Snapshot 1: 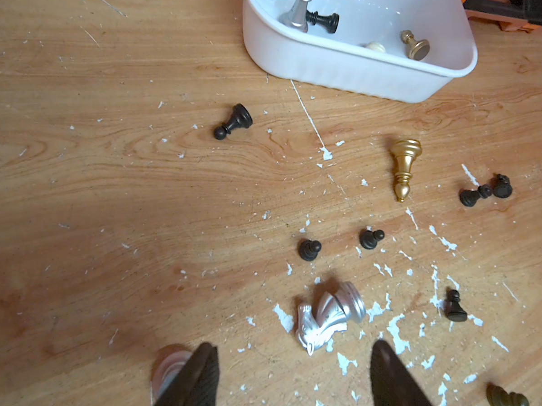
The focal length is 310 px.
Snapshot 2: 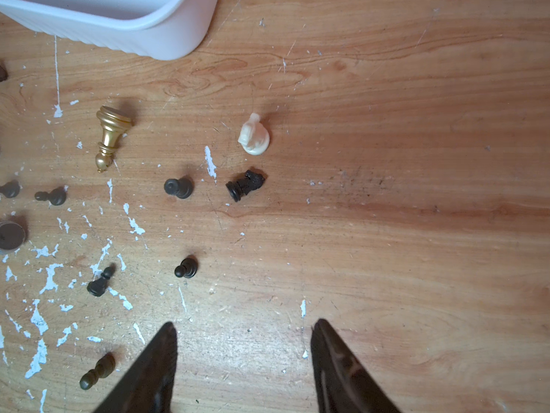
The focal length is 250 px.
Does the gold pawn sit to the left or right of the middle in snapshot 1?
right
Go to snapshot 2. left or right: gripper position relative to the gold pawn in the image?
right
